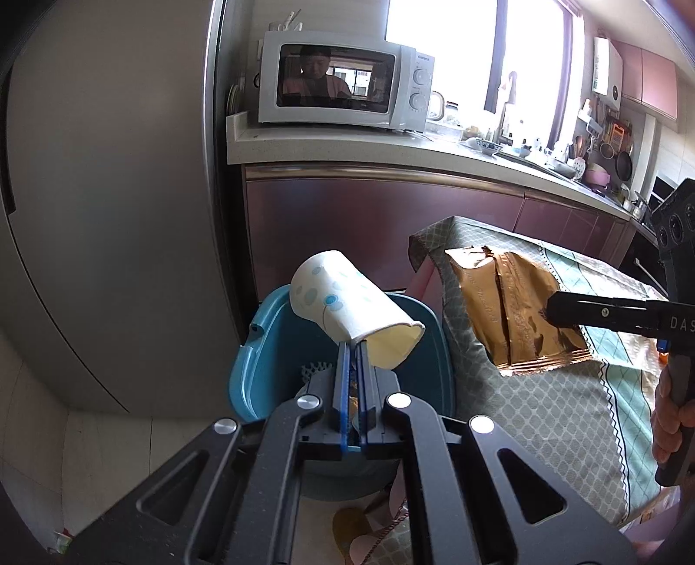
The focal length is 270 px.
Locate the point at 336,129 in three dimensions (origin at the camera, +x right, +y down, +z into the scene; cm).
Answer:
(-3.3, -35.6, 55.8)

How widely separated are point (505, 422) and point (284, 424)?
6.03 inches

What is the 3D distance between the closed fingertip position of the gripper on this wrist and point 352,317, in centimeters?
1.7

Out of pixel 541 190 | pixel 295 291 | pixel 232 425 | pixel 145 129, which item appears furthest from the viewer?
pixel 541 190

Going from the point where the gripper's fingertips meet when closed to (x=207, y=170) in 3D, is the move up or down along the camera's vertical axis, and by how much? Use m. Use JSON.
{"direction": "up", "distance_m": 0.190}

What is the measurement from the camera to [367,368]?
0.320 feet

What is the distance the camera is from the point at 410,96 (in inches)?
22.45

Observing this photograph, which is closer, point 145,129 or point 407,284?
point 145,129

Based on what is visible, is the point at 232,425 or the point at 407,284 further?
the point at 407,284

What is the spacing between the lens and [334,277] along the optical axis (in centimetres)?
15.9

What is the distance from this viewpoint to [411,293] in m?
0.51

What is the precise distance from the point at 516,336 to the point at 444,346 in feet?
0.42

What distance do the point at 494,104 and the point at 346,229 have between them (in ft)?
4.10

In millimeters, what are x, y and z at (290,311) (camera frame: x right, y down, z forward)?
(-71, 36, 307)

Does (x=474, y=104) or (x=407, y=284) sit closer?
(x=407, y=284)

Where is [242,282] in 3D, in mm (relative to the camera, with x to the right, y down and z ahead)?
(-250, 4, 585)

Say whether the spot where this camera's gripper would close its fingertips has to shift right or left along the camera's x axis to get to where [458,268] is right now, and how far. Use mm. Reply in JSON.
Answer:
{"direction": "right", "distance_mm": 66}

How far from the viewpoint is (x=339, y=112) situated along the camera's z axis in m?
0.55

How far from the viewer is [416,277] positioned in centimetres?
48.9

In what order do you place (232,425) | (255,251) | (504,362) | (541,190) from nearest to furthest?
(232,425)
(504,362)
(255,251)
(541,190)

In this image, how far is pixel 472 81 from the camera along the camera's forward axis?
0.96 m

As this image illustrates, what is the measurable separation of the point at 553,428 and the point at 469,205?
553 mm

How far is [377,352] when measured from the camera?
0.15m

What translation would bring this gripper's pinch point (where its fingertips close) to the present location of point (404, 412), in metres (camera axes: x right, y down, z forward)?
(0.016, 0.005, -0.058)

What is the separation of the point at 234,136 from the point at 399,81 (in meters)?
0.43

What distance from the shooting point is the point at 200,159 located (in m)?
0.30

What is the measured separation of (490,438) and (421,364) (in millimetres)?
248
